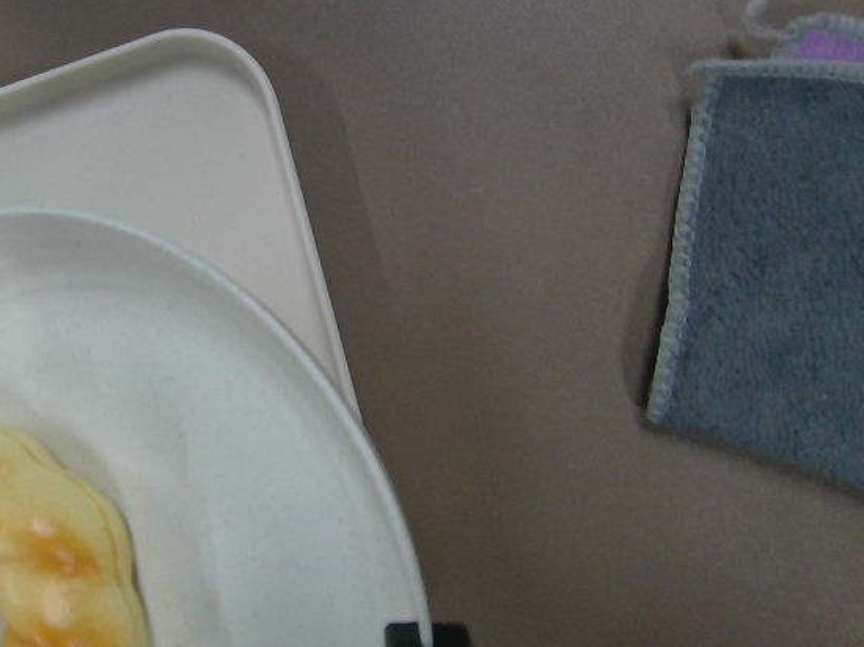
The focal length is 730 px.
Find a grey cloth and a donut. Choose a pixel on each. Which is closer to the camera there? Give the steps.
Grey cloth: at (786, 288), depth ≈ 21.3 cm
Donut: at (2, 555), depth ≈ 18.6 cm
Compare the depths: 18.6 < 21.3
Answer: donut
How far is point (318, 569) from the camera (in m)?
0.189
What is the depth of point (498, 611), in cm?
23.8
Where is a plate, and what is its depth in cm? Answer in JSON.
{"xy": [222, 413], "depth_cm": 20.2}
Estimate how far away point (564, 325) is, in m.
0.234
